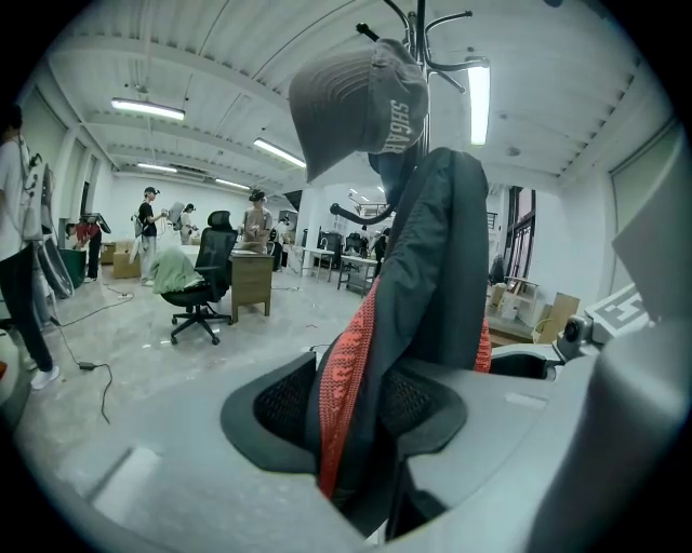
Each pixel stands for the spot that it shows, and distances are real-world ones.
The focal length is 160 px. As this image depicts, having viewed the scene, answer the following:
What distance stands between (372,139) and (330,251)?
13.832 ft

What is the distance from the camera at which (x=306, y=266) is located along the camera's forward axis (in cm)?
454.4

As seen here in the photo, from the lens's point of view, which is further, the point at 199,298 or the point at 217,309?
the point at 217,309

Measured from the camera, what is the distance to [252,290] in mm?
1689

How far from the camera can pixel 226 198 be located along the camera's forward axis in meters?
3.901

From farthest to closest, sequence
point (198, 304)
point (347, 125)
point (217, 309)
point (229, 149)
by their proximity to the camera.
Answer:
1. point (229, 149)
2. point (217, 309)
3. point (198, 304)
4. point (347, 125)

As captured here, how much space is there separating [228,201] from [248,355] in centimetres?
472.3

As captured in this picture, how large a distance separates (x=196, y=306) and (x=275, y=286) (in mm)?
1810

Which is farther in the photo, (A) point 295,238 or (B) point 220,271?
(A) point 295,238

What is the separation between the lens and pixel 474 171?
6.8cm

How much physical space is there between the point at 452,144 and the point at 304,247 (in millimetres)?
4016

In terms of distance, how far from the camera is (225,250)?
1.374 m

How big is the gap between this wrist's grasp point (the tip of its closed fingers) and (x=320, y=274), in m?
4.468

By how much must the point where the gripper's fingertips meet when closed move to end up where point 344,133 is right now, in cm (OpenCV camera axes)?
(-0.8, -18.0, 1.0)

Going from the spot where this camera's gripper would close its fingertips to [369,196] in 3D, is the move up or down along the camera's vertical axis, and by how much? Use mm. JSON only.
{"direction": "up", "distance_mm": 2291}

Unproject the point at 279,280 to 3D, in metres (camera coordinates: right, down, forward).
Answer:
(-1.477, 0.153, 3.536)

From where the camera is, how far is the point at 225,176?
3.629 m

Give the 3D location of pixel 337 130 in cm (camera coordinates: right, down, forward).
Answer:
(-0.6, -12.4, 11.4)

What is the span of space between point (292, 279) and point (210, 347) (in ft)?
9.118

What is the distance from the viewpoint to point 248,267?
1593 millimetres

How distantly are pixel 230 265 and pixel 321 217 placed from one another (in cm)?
355.8

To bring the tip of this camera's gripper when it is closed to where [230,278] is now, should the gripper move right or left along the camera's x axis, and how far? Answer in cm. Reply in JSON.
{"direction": "left", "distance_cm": 117.6}

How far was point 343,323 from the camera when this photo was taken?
6.978ft

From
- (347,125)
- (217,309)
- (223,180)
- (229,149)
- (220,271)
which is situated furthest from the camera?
(223,180)

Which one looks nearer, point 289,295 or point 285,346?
point 285,346

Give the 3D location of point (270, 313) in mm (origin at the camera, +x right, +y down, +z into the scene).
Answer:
(-972, 531, 2004)

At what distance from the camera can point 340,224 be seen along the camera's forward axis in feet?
16.281
